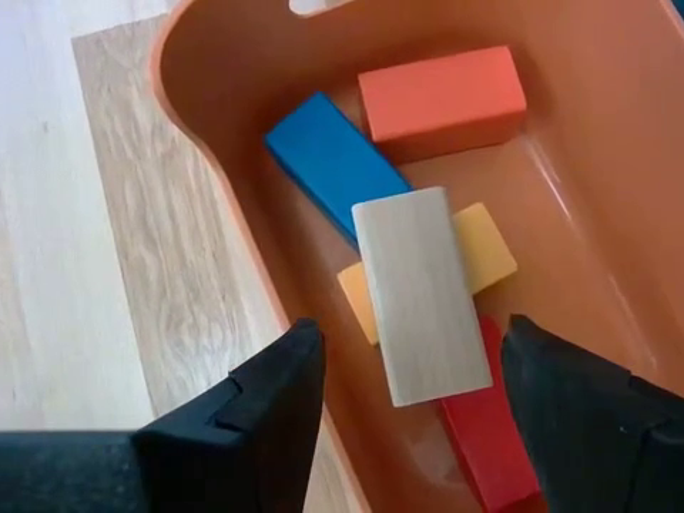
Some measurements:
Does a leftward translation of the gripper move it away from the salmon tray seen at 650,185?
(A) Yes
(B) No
(A)
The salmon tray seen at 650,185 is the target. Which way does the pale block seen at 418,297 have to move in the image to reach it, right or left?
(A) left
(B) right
(B)
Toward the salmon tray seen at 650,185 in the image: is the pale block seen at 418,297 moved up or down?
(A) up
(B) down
(A)
